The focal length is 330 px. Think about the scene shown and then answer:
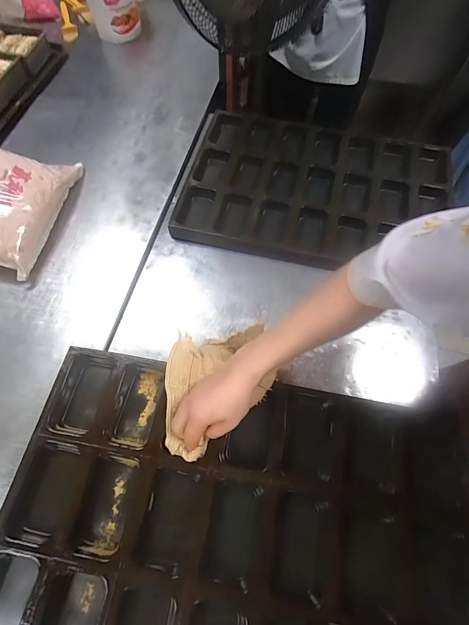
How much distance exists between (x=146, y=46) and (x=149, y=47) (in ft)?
0.047

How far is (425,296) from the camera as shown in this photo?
32.8cm

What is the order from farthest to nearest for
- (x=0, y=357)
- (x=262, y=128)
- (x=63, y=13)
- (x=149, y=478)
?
(x=63, y=13), (x=262, y=128), (x=0, y=357), (x=149, y=478)

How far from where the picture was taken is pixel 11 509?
0.421 metres

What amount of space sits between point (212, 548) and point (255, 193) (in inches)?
26.60

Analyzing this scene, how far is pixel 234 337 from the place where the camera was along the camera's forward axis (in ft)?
1.844

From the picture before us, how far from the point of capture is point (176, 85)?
1.186 m

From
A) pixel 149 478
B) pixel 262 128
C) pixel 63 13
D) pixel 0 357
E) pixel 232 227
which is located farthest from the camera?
pixel 63 13

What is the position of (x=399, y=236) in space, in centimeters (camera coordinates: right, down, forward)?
(17.8, -8.3, 35.5)

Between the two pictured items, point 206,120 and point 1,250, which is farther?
point 206,120

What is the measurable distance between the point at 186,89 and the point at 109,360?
1.113 meters

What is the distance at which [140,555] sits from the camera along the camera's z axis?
408 mm

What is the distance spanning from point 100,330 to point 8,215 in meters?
0.281

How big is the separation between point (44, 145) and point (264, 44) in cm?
64.0

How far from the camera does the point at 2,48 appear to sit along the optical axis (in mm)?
874

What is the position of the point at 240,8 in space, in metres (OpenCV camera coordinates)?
(0.011, -0.618, 0.666)

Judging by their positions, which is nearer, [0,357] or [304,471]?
[304,471]

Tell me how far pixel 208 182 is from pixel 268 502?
65.0 centimetres

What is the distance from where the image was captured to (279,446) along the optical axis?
1.534 ft

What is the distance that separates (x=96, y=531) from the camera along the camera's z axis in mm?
434

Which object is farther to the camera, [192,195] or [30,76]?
[30,76]

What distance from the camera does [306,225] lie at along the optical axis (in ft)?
2.407

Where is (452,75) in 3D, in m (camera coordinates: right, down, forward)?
(0.922, -1.002, 1.384)
